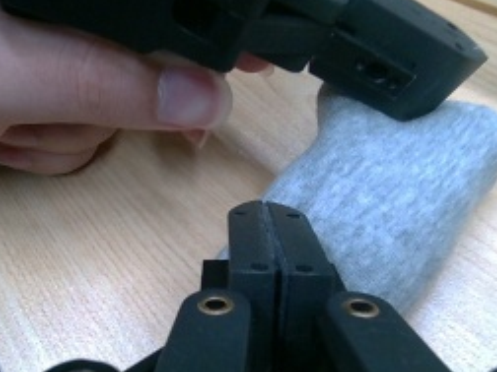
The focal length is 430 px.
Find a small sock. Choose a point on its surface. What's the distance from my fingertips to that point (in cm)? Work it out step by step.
Where the fingertips would meet: at (262, 249), depth ≈ 11.2 cm
Small sock: at (389, 180), depth ≈ 10.6 cm
Forward = object depth − fingertip depth = 10.6 − 11.2 = -0.6 cm
Right of the fingertips ≈ 3.1 cm
Down from the fingertips ≈ -1.8 cm
Total distance = √(forward² + right² + down²) = √((-0.6)² + 3.1² + (-1.8)²) = 3.6 cm
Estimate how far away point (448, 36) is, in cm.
10.4
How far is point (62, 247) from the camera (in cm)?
14.2
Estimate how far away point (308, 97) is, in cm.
16.4
